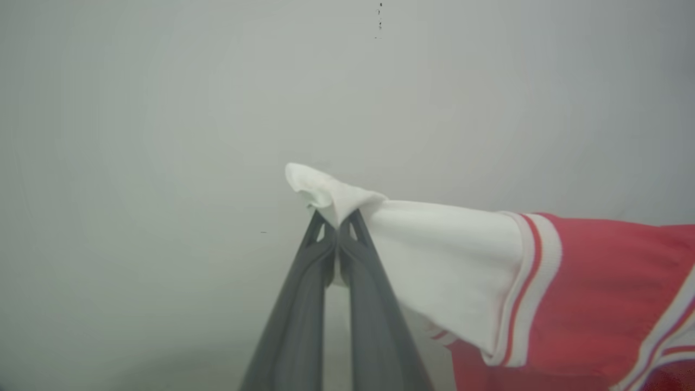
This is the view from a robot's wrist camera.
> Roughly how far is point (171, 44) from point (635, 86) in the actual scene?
0.824 metres
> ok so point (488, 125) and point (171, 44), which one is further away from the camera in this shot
point (488, 125)
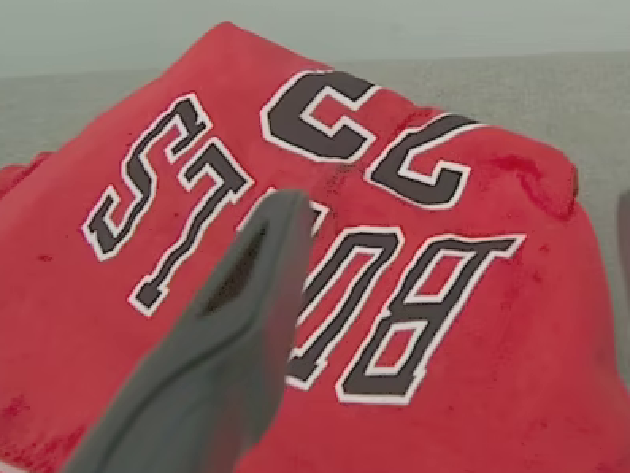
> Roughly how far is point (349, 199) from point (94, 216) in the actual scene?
0.100 metres
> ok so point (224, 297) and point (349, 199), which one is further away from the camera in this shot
point (349, 199)
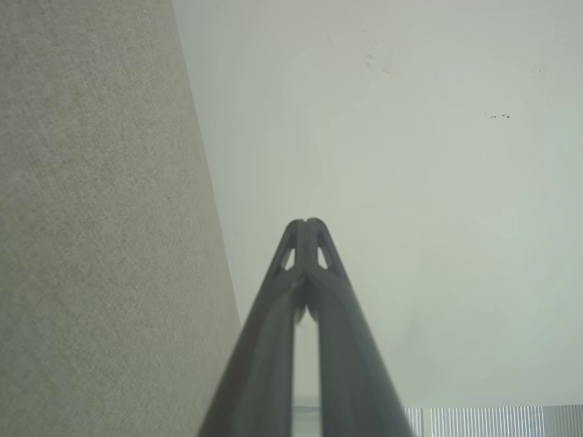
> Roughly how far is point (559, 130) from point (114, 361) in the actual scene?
0.737 metres
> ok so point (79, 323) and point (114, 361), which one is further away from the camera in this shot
point (114, 361)
